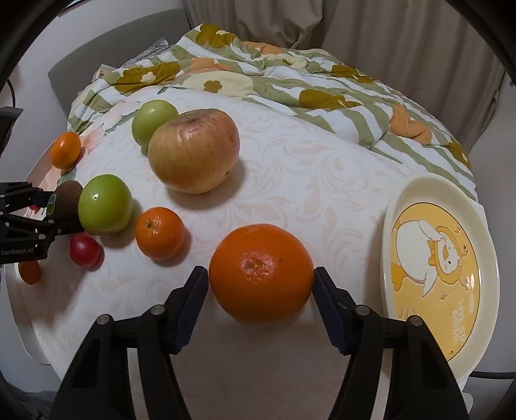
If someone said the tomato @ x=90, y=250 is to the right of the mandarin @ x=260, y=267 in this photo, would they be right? no
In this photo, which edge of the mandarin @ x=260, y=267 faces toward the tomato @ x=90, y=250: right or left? left
